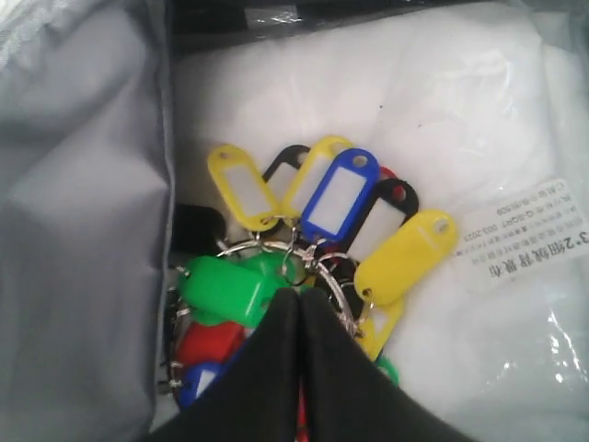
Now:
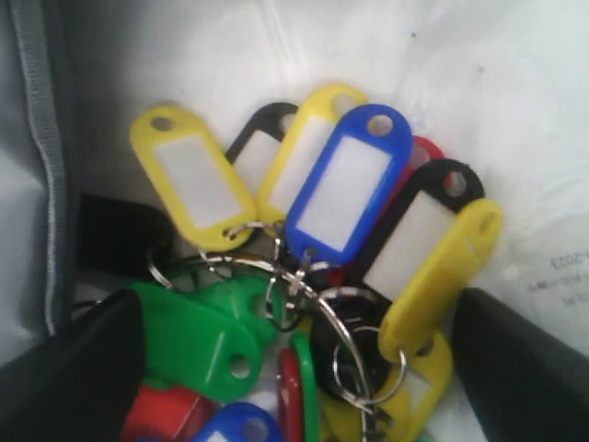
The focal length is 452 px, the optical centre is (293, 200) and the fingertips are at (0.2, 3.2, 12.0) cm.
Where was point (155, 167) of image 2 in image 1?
[222, 180]
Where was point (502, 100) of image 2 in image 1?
[431, 143]
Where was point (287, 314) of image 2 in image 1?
[298, 275]
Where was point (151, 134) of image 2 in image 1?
[220, 161]
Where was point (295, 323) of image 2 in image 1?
[303, 280]
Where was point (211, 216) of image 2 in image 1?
[253, 210]
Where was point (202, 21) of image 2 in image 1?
[249, 95]
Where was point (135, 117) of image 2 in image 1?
[205, 152]
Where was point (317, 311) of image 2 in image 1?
[318, 272]
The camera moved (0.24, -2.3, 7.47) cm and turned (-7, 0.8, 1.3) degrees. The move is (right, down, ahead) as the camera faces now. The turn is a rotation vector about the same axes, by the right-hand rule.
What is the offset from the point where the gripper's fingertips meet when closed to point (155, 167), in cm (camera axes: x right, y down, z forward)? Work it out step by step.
Match in image 1: (222, 180)
Lens distortion: small
With the camera's turn undone = (222, 180) rotated by (7, -0.8, -1.3) degrees = (213, 126)
Disparity in x = 213 - 155 = 58 px
Pixels from centre = 213 - 293 = -80 px
Depth = (focal length × move right - pixels from centre × move ahead) / disparity = (452 × 0.24 - (-80) × 7.47) / 58 = (108.48 - (-597.6)) / 58 = 706.08 / 58 = 12.2 cm
Right of the camera = (x - centre x) × depth / focal length = (155 - 293) × 12.2 / 452 = -3.7 cm
Down from the camera = (y - centre y) × depth / focal length = (167 - 200) × 12.2 / 452 = -0.9 cm
From the fingertips = (right, down, depth) - fingertips = (-3.7, -0.9, 12.2) - (0.2, 3.2, 12.0) = (-3.9, -4.1, 0.2) cm
Would the fingertips close on that exact spot? no
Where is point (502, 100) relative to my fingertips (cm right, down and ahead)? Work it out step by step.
Match in image 1: (431, 143)
Lens distortion: small
With the camera's turn undone = (431, 143) rotated by (7, -0.8, -1.3) degrees = (425, 83)
Disparity in x = 425 - 502 = -77 px
Pixels from centre = 425 - 293 = 132 px
Depth = (focal length × move right - pixels from centre × move ahead) / disparity = (452 × 0.24 - 132 × 7.47) / (-77) = (108.48 - 986.04) / (-77) = -877.56 / (-77) = 11.4 cm
Right of the camera = (x - centre x) × depth / focal length = (502 - 293) × 11.4 / 452 = 5.3 cm
Down from the camera = (y - centre y) × depth / focal length = (100 - 200) × 11.4 / 452 = -2.5 cm
From the fingertips = (right, down, depth) - fingertips = (5.3, -2.5, 11.4) - (0.2, 3.2, 12.0) = (5.1, -5.7, -0.6) cm
Would the fingertips close on that exact spot? no
